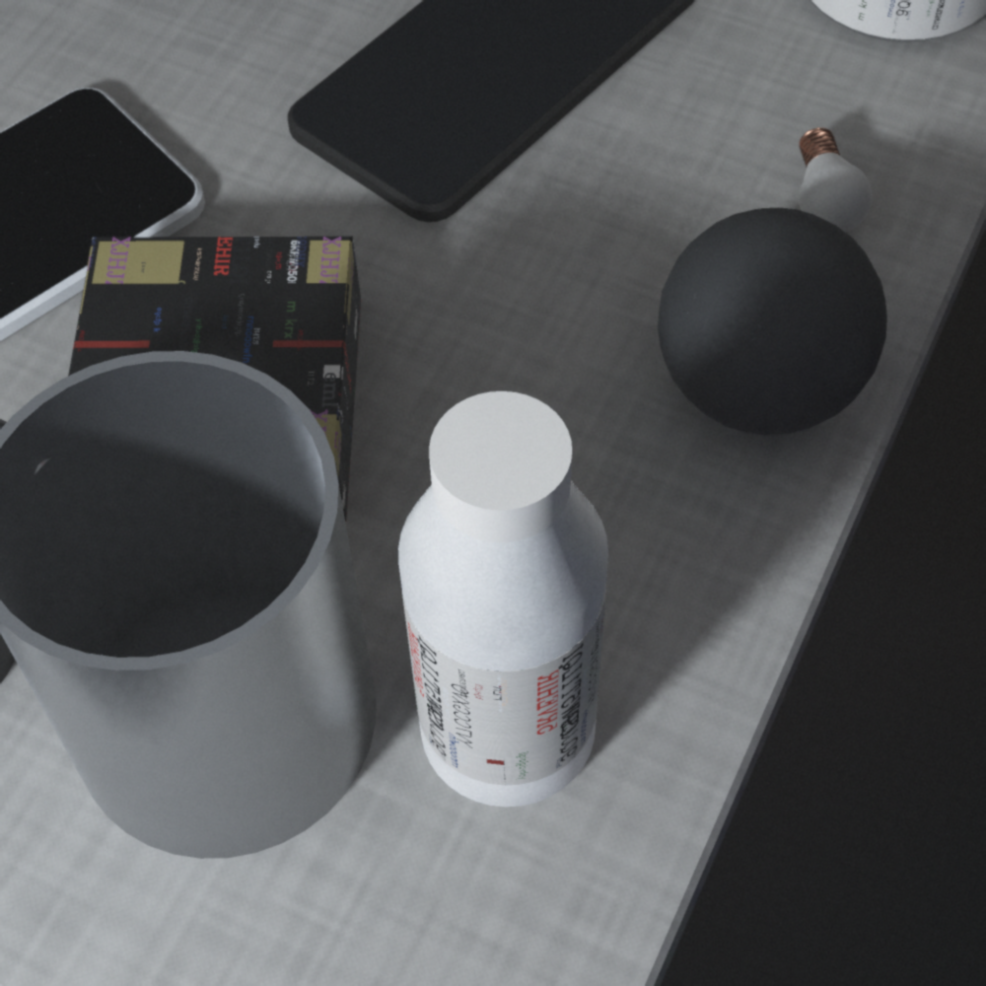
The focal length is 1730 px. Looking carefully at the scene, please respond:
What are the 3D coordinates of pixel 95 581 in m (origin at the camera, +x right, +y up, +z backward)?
(-0.107, -0.024, -0.465)

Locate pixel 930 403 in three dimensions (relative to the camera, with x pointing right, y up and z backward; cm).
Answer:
(36.4, 7.4, -144.2)

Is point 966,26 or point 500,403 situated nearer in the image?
point 500,403

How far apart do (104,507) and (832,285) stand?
20.7 cm

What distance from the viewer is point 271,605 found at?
1.223ft

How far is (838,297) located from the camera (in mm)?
480

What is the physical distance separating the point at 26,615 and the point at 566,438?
0.491ft

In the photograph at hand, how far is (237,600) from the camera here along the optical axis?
0.497 meters

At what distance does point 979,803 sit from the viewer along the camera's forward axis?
1.253 m

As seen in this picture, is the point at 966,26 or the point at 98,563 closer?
the point at 98,563

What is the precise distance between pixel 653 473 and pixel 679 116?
0.148m

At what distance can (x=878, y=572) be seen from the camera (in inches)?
53.42

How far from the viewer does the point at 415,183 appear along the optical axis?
0.575m

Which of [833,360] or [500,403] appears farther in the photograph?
[833,360]

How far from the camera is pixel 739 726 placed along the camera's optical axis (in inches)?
18.79

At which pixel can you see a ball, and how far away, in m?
(772, 320), 0.477 m

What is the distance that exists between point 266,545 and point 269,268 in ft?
0.315

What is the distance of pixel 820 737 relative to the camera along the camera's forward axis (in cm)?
128.3
